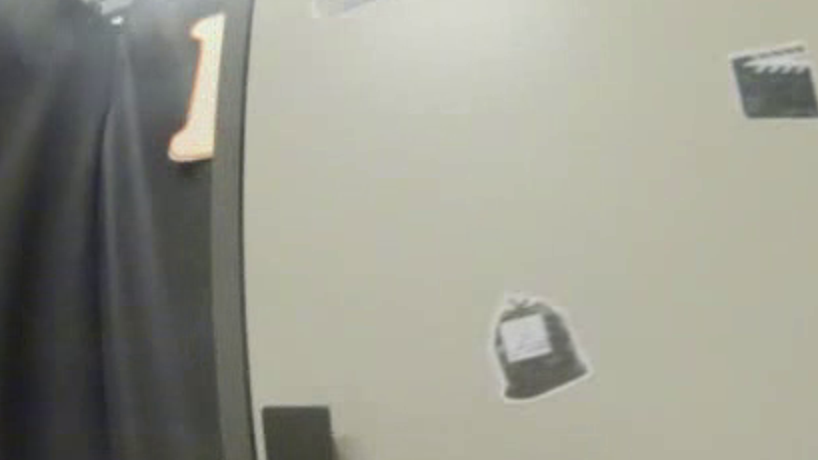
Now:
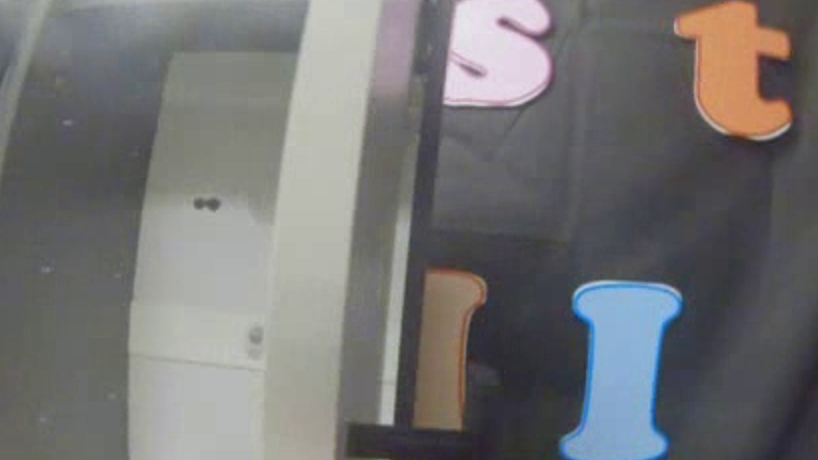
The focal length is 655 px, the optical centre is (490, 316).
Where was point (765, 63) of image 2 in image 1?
out of view
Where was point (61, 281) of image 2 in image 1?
hidden
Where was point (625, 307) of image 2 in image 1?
out of view
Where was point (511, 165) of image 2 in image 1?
hidden
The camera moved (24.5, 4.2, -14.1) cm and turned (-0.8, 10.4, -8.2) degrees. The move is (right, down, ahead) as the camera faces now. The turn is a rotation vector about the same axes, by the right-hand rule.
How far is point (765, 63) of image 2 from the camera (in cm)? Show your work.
In image 1: out of view, so can't triangulate
Depth by eye ≈ 87.3 cm
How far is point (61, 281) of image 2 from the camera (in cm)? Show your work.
In image 1: hidden, so can't triangulate
Depth by eye ≈ 56.0 cm
